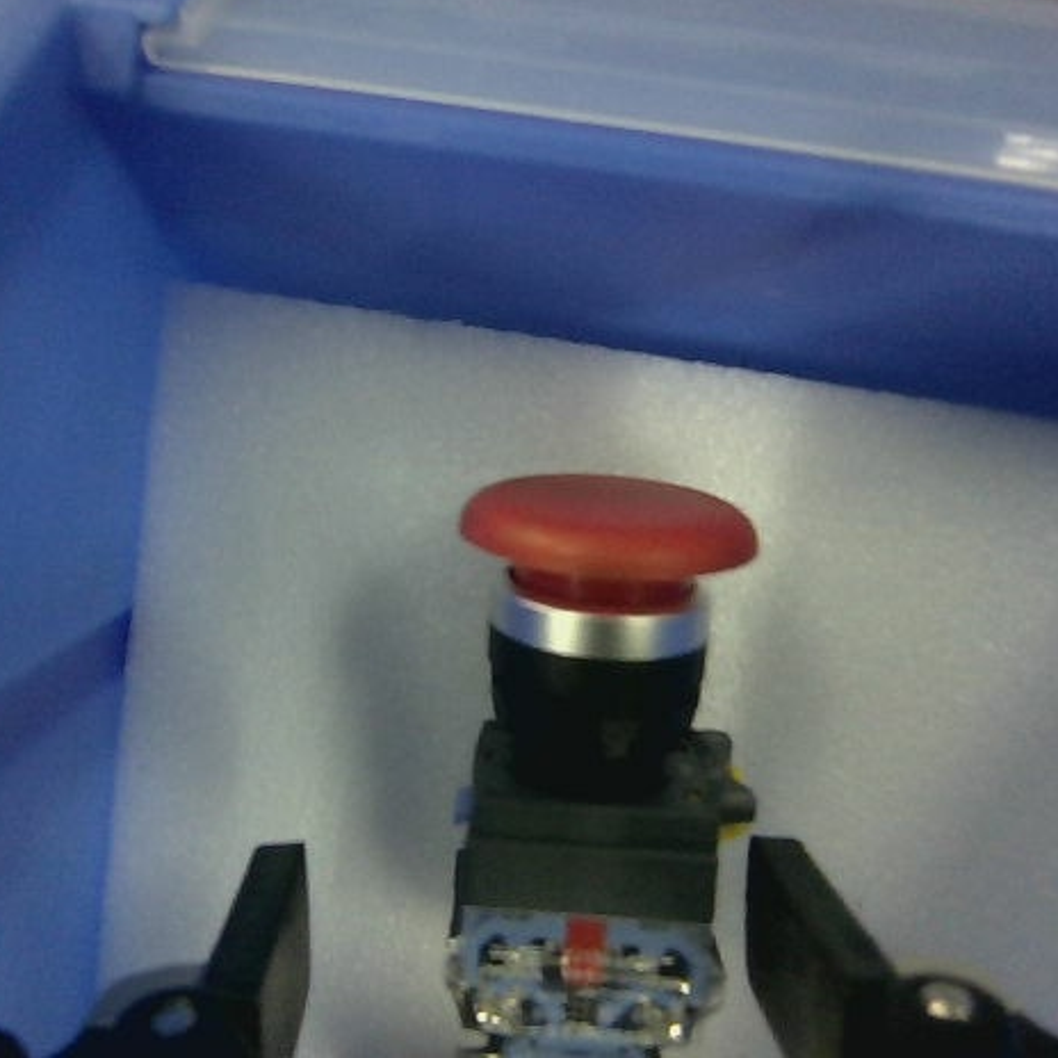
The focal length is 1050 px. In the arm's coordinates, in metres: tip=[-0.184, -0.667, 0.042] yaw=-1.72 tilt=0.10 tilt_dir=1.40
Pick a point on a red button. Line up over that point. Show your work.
Red button: at (591, 543)
Going straight down, the gripper lands at: (527, 899)
Error right in the picture ≈ 0.009 m
Error up in the picture ≈ 0.059 m
Picture right, in the arm's axes = (cos(yaw), sin(yaw)) = (cos(-1.72), sin(-1.72)) = (-0.149, -0.989)
Picture up, in the arm's axes = (-sin(yaw), cos(yaw)) = (0.989, -0.149)
Move = error right * picture right + error up * picture up = 0.009 * (-0.149, -0.989) + 0.059 * (0.989, -0.149) = (0.057, -0.018) m
Target = tip + move = (-0.184, -0.667) + (0.057, -0.018) = (-0.127, -0.685) m
Length of the move = sqrt(0.057^2 + (-0.018)^2) = 0.060 m
Lined up before the move (within 0.02 m)? 0.060 >= 0.02, so no
